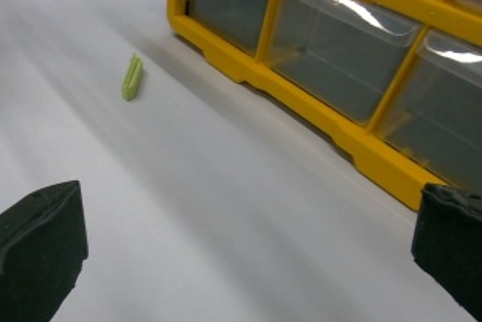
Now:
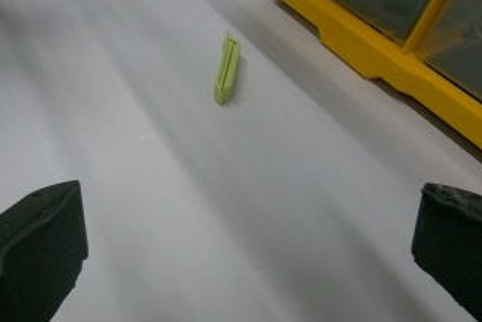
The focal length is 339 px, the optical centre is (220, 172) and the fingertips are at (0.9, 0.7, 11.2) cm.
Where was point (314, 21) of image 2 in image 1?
[201, 46]
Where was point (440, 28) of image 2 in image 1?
[278, 47]
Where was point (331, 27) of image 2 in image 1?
[212, 49]
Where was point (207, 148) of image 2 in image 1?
[121, 132]
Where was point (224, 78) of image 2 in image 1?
[129, 81]
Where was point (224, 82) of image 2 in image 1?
[129, 83]
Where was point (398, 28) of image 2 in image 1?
[252, 47]
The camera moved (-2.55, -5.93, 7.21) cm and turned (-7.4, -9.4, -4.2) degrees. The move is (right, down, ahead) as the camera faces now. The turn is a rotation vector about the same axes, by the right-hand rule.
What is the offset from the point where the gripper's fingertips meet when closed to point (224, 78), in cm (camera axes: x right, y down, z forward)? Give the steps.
In image 1: (129, 81)
Lens distortion: small
With the camera's turn undone = (129, 81) rotated by (7.4, 9.4, 4.2) degrees = (192, 31)
Parallax in y = 31 - 78 = -47 px
Pixels from centre = 31 - 172 = -141 px
Depth = (focal length * move down - pixels from centre * move ahead) / parallax = (339 * (-5.93) - (-141) * 7.21) / (-47) = (-2010.27 - (-1016.61)) / (-47) = -993.66 / (-47) = 21.1 cm
Right of the camera = (x - centre x) * depth / focal length = (224 - 220) * 21.1 / 339 = 0.2 cm
Down from the camera = (y - centre y) * depth / focal length = (78 - 172) * 21.1 / 339 = -5.9 cm
Offset = (right, down, depth) - fingertips = (0.2, -5.9, 21.1) - (0.9, 0.7, 11.2) = (-0.7, -6.6, 9.9) cm
Between the fingers? no
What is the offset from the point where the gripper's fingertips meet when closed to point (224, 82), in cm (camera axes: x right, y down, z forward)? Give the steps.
In image 1: (129, 83)
Lens distortion: small
With the camera's turn undone = (129, 83) rotated by (7.4, 9.4, 4.2) degrees = (192, 33)
Parallax in y = 33 - 82 = -49 px
Pixels from centre = 33 - 172 = -139 px
Depth = (focal length * move down - pixels from centre * move ahead) / parallax = (339 * (-5.93) - (-139) * 7.21) / (-49) = (-2010.27 - (-1002.19)) / (-49) = -1008.08 / (-49) = 20.6 cm
Right of the camera = (x - centre x) * depth / focal length = (224 - 220) * 20.6 / 339 = 0.2 cm
Down from the camera = (y - centre y) * depth / focal length = (82 - 172) * 20.6 / 339 = -5.5 cm
Offset = (right, down, depth) - fingertips = (0.2, -5.5, 20.6) - (0.9, 0.7, 11.2) = (-0.7, -6.2, 9.4) cm
Between the fingers? no
